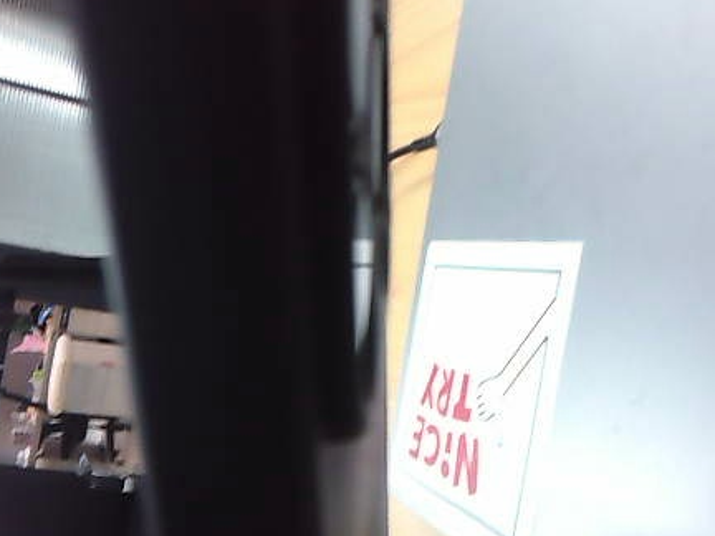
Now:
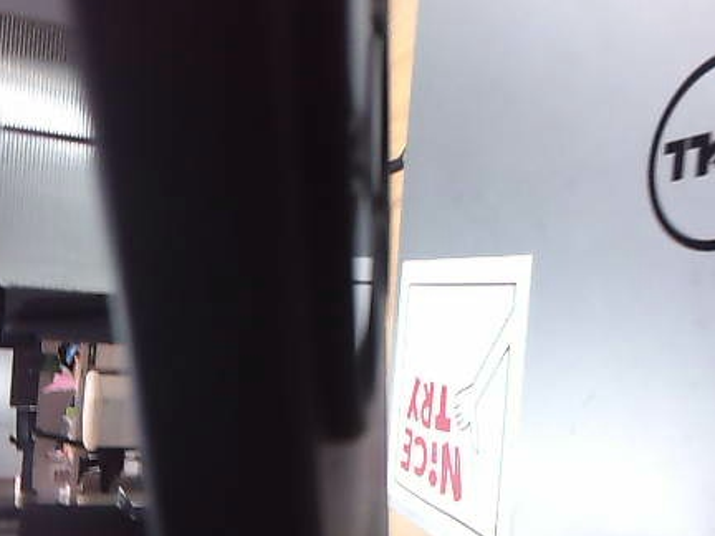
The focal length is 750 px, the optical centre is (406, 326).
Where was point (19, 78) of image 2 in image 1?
[16, 31]
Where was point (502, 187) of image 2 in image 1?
[552, 170]
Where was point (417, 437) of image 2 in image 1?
[431, 425]
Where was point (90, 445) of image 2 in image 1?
[54, 410]
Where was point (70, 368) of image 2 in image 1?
[41, 330]
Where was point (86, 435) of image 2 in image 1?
[51, 400]
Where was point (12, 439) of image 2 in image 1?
out of view
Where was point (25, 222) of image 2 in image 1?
[9, 178]
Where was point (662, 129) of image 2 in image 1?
out of view
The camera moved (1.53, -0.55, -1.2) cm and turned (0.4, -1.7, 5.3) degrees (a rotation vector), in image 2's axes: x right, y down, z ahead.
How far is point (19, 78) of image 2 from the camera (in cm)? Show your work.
Match in image 1: (16, 31)
Lens distortion: small
Without the rotation = (16, 31) rotated by (-0.4, 1.7, -5.3) degrees = (20, 77)
Shift in x = 20 - 19 = 1 px, too small to triangulate
Estimated depth ~ 347.8 cm
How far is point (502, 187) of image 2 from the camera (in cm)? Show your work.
Match in image 1: (552, 170)
Lens distortion: small
Without the rotation = (552, 170) rotated by (-0.4, 1.7, -5.3) degrees = (560, 161)
Shift in x = 560 - 502 = 58 px
Pixels from centre = 560 - 406 = 154 px
Depth = (focal length * move right - pixels from centre * move ahead) / shift = (750 * 1.53 - 154 * (-1.2)) / 58 = (1147.5 - (-184.8)) / 58 = 1332.3 / 58 = 23.0 cm
